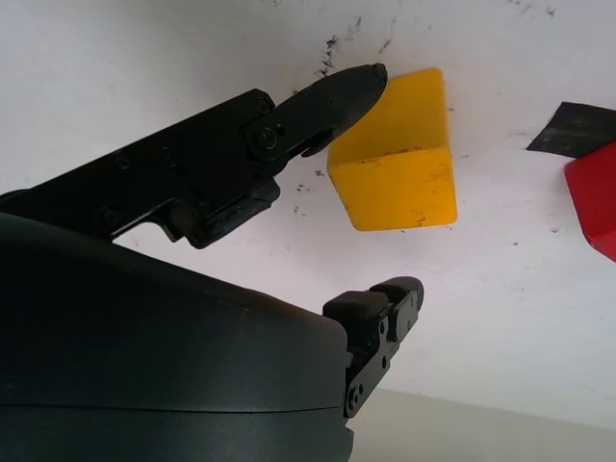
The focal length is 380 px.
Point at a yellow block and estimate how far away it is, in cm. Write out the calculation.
Position in the image: (395, 164)
Endpoints: (327, 158), (449, 145)
Size in the image = sqrt((449 - 327)^2 + (158 - 145)^2) = 123 px
True size: about 4.5 cm
Distance = focal length * true size / size in the image = 380 * 4.5 / 123 = 13.9 cm
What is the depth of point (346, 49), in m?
0.157
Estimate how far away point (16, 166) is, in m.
0.256
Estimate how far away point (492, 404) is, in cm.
64.9
